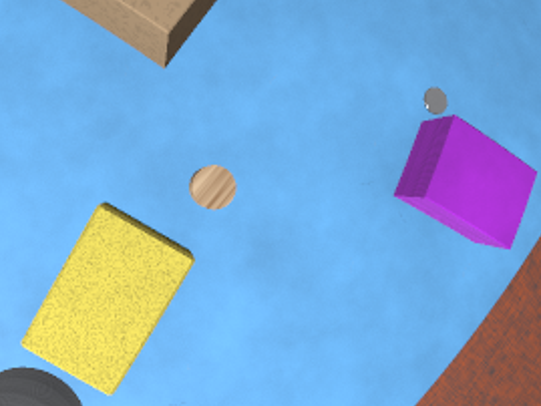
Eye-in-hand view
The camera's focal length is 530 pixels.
* **the spot at 471,3 vs the sponge at 107,298 nearer camera:** sponge at 107,298
* **the spot at 97,282 vs the coin at 435,101 nearer camera:** spot at 97,282
* **the spot at 61,145 vs the spot at 163,3 nearer camera:** spot at 163,3
* **the spot at 77,328 vs the spot at 330,105 nearer camera:** spot at 77,328
* **the spot at 415,57 vs the cylinder at 212,187 nearer camera:** cylinder at 212,187
* **line length the sponge at 107,298 to the cylinder at 212,187 (cm):** 8
